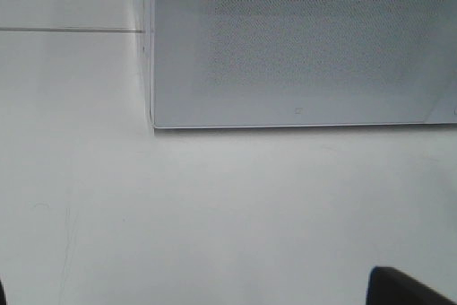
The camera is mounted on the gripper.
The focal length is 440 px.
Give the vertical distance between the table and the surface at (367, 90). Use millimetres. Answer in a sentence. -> Relative to the table, the height of the surface at (367, 90) is 67 millimetres.
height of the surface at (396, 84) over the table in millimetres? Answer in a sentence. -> The surface at (396, 84) is 76 millimetres above the table.
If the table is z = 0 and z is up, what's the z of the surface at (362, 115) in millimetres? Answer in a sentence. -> Relative to the table, the height of the surface at (362, 115) is 29 millimetres.
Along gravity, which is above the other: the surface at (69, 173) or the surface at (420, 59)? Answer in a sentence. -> The one that's higher is the surface at (420, 59).
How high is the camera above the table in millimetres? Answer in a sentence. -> The camera is 374 millimetres above the table.
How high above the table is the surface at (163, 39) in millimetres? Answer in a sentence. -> The surface at (163, 39) is 136 millimetres above the table.
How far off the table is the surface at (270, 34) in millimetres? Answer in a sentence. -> Measured up from the table, the surface at (270, 34) is at 140 millimetres.
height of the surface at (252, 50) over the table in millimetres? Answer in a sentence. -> Relative to the table, the height of the surface at (252, 50) is 123 millimetres.
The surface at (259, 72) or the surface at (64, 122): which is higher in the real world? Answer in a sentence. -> Of the surface at (259, 72) and the surface at (64, 122), the surface at (259, 72) is higher.
